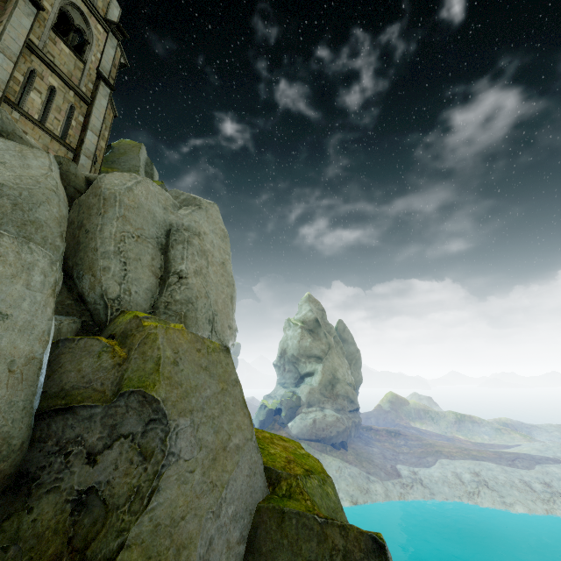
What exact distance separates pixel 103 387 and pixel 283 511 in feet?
18.4

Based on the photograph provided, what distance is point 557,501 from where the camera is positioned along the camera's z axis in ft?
108

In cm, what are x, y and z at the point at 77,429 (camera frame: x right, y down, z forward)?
(-459, 336, 635)

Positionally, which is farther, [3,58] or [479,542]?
[479,542]

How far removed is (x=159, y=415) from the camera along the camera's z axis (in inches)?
261

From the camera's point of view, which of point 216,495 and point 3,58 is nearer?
point 216,495

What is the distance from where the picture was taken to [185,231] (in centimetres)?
1334

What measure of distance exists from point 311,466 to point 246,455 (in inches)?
135

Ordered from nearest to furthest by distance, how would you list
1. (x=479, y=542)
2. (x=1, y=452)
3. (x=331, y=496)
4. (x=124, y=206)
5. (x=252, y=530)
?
(x=1, y=452)
(x=252, y=530)
(x=331, y=496)
(x=124, y=206)
(x=479, y=542)

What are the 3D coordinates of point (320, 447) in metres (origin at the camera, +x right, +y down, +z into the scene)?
(5.99, 25.10, 42.16)

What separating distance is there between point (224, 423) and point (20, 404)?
454cm

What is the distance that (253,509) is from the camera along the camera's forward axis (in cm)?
734

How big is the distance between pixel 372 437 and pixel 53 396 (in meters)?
56.1

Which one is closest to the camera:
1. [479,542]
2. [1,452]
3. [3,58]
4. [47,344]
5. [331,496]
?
[1,452]

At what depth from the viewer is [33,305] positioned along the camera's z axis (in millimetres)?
6055

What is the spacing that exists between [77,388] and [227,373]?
390 cm

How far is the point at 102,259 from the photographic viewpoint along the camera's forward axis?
10117 mm

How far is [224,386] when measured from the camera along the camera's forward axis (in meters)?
8.58

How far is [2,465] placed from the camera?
17.5ft

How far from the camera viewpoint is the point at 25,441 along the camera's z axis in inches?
228

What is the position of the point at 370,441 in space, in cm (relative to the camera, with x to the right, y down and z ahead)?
(1547, 2769, 4828)

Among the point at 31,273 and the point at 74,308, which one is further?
the point at 74,308

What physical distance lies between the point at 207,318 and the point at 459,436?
6834 centimetres
